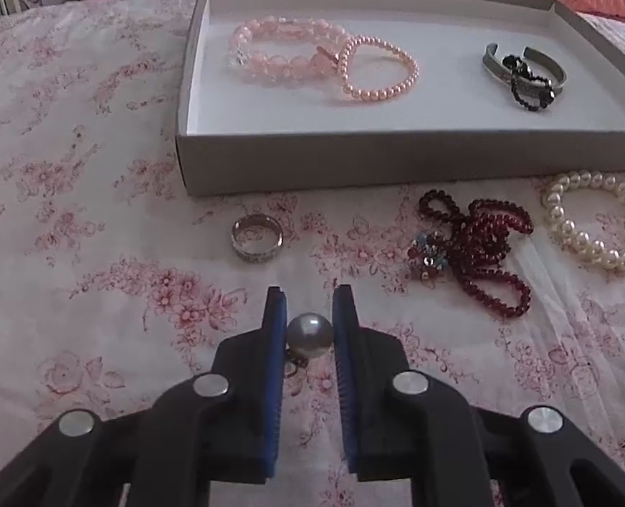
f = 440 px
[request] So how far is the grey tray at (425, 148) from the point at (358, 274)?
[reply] around 62mm
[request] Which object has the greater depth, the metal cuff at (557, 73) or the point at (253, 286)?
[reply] the metal cuff at (557, 73)
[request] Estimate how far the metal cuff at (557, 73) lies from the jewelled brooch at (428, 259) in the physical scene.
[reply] around 219mm
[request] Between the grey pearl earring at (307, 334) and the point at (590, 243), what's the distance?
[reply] around 147mm
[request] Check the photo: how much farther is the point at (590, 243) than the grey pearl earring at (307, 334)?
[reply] around 55mm
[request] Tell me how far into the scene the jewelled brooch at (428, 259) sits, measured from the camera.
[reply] around 175mm
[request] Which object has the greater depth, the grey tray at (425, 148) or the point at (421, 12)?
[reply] the point at (421, 12)
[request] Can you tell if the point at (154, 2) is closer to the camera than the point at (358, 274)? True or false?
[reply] false
